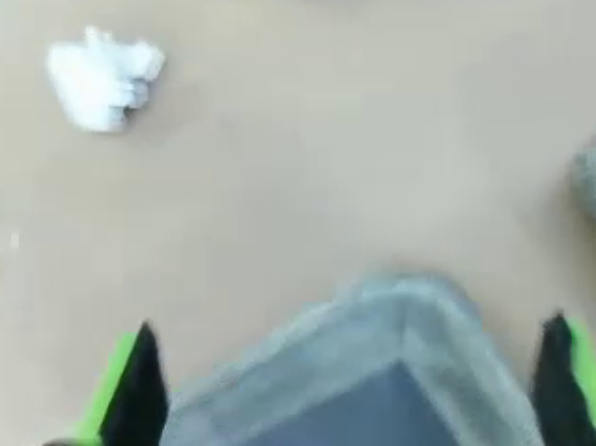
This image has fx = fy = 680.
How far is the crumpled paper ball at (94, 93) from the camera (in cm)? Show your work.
Real span ≈ 5.1 cm
Edge pixels: (85, 129), (111, 35)
Apparent span = sqrt((111 - 85)^2 + (129 - 35)^2) = 98 px
Distance from the camera = focal length * real span / apparent span = 680 * 5.1 / 98 = 35.4 cm
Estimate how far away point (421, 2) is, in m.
0.325
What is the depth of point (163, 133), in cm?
35.0
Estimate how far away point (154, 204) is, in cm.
34.7
